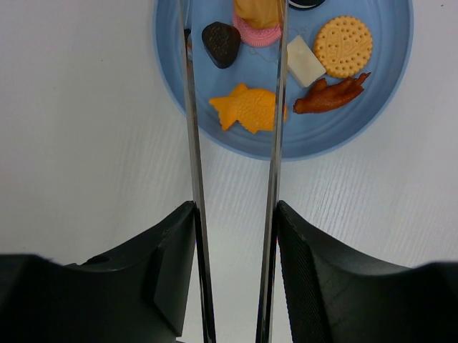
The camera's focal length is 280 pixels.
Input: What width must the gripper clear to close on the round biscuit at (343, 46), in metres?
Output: About 0.047 m across.
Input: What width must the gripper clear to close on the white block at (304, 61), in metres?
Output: About 0.023 m across.
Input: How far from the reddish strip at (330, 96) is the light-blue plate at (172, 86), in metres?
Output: Close to 0.126 m.
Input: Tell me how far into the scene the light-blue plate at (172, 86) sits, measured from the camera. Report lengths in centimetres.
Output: I'd estimate 21.7 cm.
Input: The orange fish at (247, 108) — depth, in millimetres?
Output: Roughly 224 mm from the viewpoint.
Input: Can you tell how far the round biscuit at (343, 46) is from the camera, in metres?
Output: About 0.225 m.
